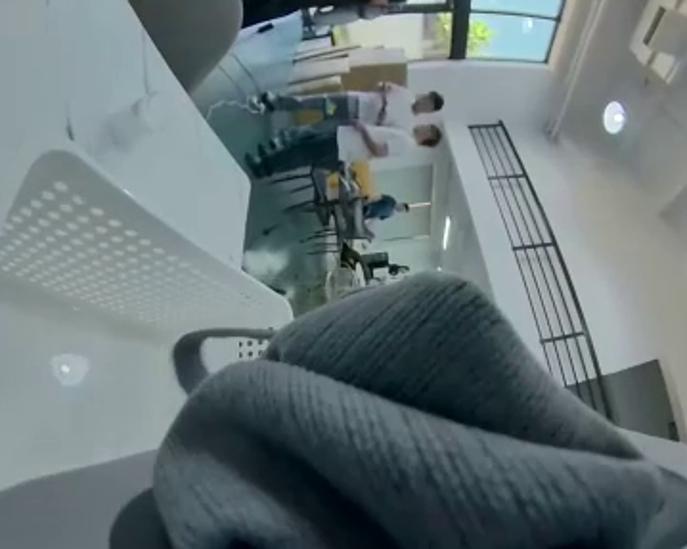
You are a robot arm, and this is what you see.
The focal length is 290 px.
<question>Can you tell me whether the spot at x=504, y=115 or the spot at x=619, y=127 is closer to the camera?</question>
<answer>The spot at x=619, y=127.</answer>
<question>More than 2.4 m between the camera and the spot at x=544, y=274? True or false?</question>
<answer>True.</answer>
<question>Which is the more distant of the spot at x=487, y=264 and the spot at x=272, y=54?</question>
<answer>The spot at x=487, y=264.</answer>
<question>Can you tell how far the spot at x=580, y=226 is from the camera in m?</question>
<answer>~3.8 m.</answer>
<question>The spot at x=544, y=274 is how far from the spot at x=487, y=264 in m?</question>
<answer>~1.0 m.</answer>
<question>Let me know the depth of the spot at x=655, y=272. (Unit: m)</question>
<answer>~3.1 m.</answer>
